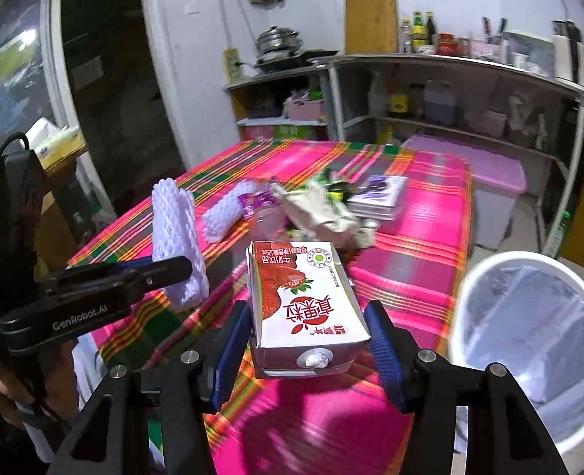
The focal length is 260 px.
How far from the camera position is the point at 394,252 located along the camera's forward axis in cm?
24.0

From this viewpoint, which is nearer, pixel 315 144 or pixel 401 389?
pixel 401 389

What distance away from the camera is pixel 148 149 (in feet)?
8.422

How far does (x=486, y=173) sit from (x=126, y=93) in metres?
3.252

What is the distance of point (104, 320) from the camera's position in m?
0.100

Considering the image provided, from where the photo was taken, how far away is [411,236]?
0.252 metres

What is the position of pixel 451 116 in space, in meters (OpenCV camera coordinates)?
(0.715, -0.559, 0.899)

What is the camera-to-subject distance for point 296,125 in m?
1.247

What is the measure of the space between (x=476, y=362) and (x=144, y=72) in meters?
3.423

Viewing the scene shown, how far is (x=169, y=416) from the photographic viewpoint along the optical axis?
46 mm

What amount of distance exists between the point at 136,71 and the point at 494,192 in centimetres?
334.3

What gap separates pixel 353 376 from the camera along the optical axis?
152mm

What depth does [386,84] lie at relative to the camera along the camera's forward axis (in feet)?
3.370

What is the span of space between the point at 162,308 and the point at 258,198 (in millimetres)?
166

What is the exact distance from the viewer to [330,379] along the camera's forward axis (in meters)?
0.154

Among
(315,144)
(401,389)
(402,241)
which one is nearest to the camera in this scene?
(401,389)

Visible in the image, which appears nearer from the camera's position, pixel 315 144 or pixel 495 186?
pixel 315 144

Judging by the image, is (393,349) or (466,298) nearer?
(393,349)

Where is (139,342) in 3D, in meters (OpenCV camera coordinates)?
(-0.152, 0.102, 0.203)

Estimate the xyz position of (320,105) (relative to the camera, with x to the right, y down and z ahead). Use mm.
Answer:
(121, -586, 1024)

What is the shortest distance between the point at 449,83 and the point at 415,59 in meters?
0.300

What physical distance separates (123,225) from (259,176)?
0.958 ft

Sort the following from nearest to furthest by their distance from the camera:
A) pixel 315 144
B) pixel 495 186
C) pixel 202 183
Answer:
pixel 202 183
pixel 315 144
pixel 495 186
